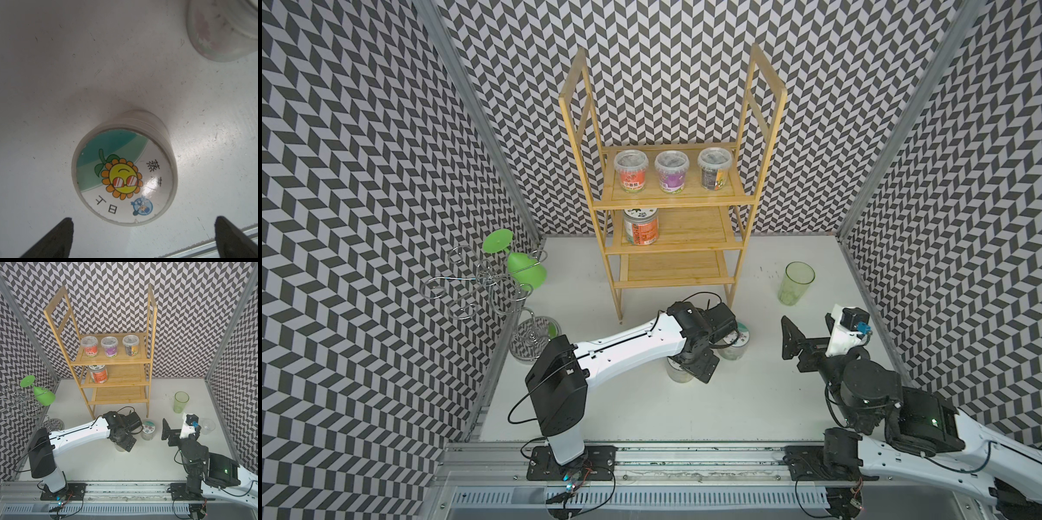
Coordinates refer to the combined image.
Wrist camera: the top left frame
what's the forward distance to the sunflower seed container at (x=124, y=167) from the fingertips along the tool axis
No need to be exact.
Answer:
About 2 centimeters along the axis.
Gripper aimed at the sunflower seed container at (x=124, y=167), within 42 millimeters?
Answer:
yes
